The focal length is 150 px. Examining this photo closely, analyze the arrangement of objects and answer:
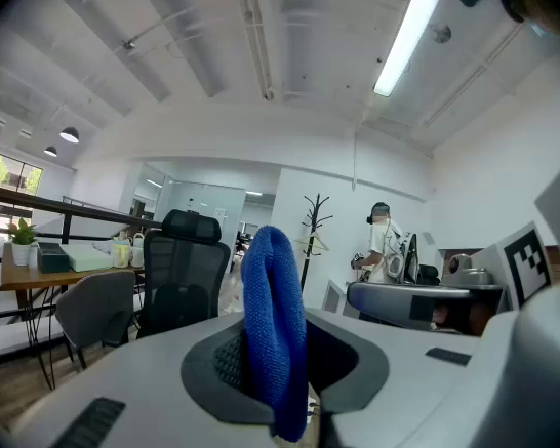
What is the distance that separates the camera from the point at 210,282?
882 mm

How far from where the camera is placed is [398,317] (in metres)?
0.095

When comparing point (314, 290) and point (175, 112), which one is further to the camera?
point (175, 112)

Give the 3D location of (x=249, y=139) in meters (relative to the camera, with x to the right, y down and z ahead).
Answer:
(-0.452, -1.277, 2.182)

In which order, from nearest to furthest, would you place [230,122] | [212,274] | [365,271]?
[212,274]
[365,271]
[230,122]

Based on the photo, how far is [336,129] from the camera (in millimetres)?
2110

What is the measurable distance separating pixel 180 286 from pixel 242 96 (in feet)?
10.151

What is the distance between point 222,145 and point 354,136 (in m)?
2.023

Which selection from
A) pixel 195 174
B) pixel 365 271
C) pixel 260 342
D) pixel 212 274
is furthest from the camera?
pixel 195 174

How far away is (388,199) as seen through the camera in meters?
1.955

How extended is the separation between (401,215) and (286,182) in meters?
1.721

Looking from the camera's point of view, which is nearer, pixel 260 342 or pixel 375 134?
pixel 260 342

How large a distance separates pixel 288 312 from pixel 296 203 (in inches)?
78.44

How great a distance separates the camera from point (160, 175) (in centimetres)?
377.1

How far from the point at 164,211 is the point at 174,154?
102.02 inches

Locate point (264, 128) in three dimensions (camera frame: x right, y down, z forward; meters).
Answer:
(-0.241, -1.475, 2.195)

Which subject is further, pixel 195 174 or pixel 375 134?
pixel 195 174

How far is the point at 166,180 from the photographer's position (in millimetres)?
3989

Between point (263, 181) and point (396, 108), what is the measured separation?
329.2 centimetres

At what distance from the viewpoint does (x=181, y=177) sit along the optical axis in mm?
4209

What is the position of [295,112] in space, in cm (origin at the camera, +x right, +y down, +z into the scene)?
(25.4, -179.6, 220.1)

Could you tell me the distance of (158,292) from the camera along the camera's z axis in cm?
69.8

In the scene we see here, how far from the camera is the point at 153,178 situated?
3.547 metres
